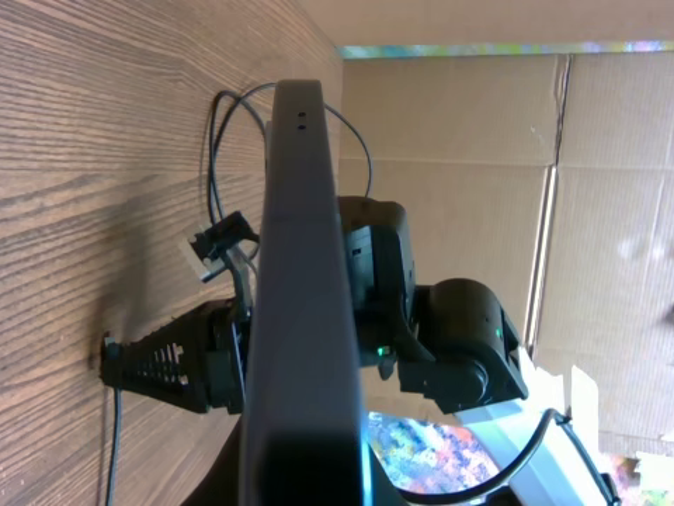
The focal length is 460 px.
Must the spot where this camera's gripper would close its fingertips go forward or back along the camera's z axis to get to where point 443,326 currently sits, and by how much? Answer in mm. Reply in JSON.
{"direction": "forward", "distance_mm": 204}

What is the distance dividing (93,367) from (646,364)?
103.7cm

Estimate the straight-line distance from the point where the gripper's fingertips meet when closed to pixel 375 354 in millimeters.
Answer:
227

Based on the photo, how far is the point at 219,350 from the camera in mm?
292

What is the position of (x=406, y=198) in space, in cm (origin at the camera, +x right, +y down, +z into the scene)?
(15.2, -12.0, 102.6)

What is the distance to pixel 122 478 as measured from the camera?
1.187ft

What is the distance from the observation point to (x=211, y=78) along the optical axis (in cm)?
45.2

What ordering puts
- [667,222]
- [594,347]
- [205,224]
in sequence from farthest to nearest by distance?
[594,347], [667,222], [205,224]

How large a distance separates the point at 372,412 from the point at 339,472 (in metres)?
1.129

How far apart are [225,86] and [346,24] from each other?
0.415 metres

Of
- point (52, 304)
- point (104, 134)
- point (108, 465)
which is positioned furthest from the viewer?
point (108, 465)

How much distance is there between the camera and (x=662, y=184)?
35.56 inches

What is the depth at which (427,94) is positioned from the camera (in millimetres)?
988

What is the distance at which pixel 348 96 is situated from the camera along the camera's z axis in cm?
102.6

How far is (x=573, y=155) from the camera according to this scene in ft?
3.065

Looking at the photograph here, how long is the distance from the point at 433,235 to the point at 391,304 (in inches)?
29.27

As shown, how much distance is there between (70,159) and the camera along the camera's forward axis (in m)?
0.285

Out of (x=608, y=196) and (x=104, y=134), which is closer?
(x=104, y=134)

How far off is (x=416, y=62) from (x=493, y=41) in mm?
163

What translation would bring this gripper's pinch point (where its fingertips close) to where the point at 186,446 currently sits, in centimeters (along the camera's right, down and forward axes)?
(-14.9, 16.6, 36.6)

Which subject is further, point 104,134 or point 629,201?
point 629,201

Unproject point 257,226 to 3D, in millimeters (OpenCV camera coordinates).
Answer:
(-106, -34, 601)

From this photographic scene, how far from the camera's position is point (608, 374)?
979 millimetres

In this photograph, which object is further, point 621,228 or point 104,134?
point 621,228

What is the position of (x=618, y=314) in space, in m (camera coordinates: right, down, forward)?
(0.568, 0.124, 0.956)

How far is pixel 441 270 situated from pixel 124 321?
2.582ft

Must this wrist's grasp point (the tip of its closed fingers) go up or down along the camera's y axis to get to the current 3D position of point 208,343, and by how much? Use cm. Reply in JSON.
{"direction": "down", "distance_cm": 2.5}
